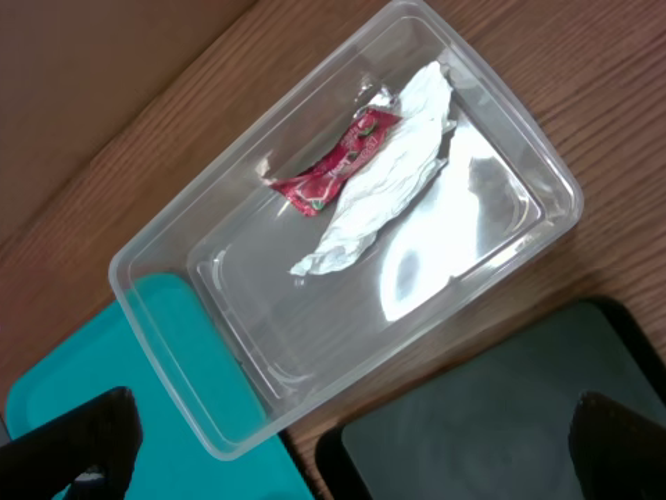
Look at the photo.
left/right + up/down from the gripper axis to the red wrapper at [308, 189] 3.9 cm left / 4.4 cm down
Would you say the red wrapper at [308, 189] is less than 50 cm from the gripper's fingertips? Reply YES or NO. YES
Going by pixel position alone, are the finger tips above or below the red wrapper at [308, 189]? below
